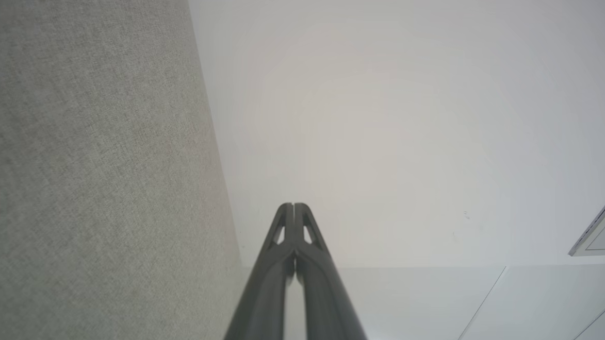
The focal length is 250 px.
Q1. Depth comparison between the spot at pixel (181, 332) and the spot at pixel (486, 148): which is farther? Reply in plain English.
A1. Between the spot at pixel (181, 332) and the spot at pixel (486, 148), the more distant from the lens is the spot at pixel (486, 148).

Q2. If I drew a straight line from the spot at pixel (103, 111) to the spot at pixel (19, 282), how long would it be? Reply in plain English.
A2. The distance of the spot at pixel (103, 111) from the spot at pixel (19, 282) is about 4.3 inches.

Q3. Can you tell how far the spot at pixel (19, 282) is from the camera? Reply in plain English.
A3. The image puts the spot at pixel (19, 282) at a depth of 4.3 inches.

Q4. Tell me the distance between the camera and the spot at pixel (174, 79). Reply in plain English.
A4. The camera is separated from the spot at pixel (174, 79) by 10.5 inches.

Q5. The spot at pixel (103, 111) vs the spot at pixel (529, 62): is the first one nearer the camera? Answer yes or no.
A5. Yes

Q6. How far off is the spot at pixel (105, 262) from whoever took this picture? Reply in plain English.
A6. Relative to the camera, the spot at pixel (105, 262) sits at a depth of 6.4 inches.

